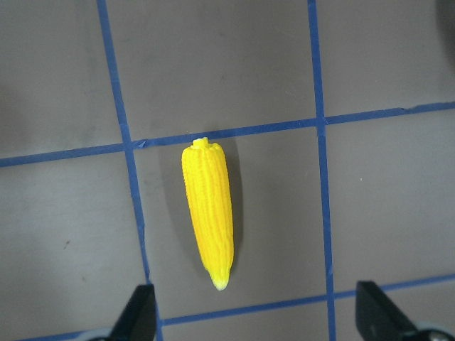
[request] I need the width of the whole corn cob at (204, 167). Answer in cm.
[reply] Roughly 4.7 cm.
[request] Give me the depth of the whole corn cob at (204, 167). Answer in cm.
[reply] Maybe 36.1 cm.
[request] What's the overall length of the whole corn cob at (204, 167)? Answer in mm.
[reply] It measures roughly 188 mm.
